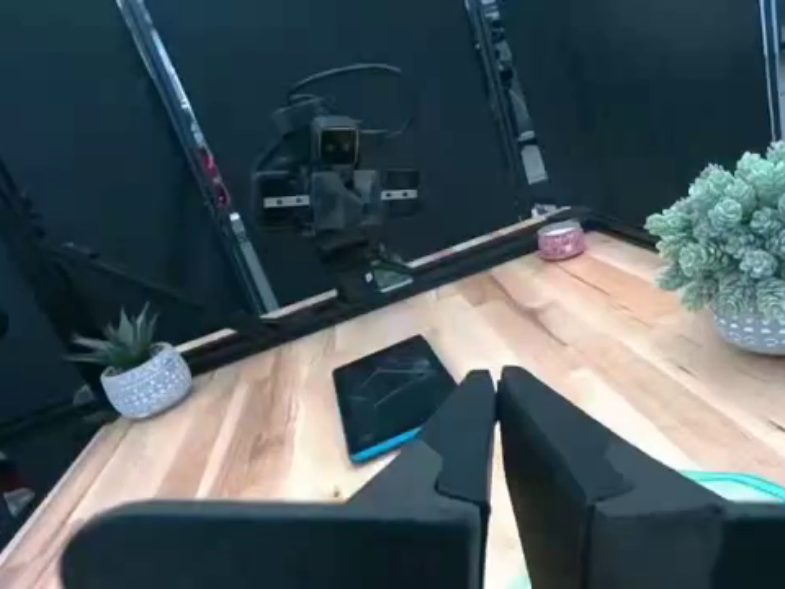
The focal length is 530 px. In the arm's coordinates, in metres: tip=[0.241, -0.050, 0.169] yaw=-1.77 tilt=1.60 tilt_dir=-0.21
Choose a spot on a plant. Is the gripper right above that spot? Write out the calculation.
Plant: at (772, 223)
Going straight down, the gripper lands: below the picture
Gap right in the picture ≈ 0.186 m
Gap up in the picture ≈ 0.232 m
Picture right, in the arm's axes = (cos(yaw), sin(yaw)) = (cos(-1.77), sin(-1.77)) = (-0.198, -0.980)
Picture up, in the arm's axes = (-sin(yaw), cos(yaw)) = (0.980, -0.198)
Move = gap right × picture right + gap up × picture up = 0.186 × (-0.198, -0.980) + 0.232 × (0.980, -0.198) = (0.191, -0.228) m
Goal = tip + move = (0.241, -0.050) + (0.191, -0.228) = (0.432, -0.278) m
Length of the move = √(0.191² + (-0.228)²) = 0.297 m
Lined up (within 0.02 m)? 0.297 ≥ 0.02, so no
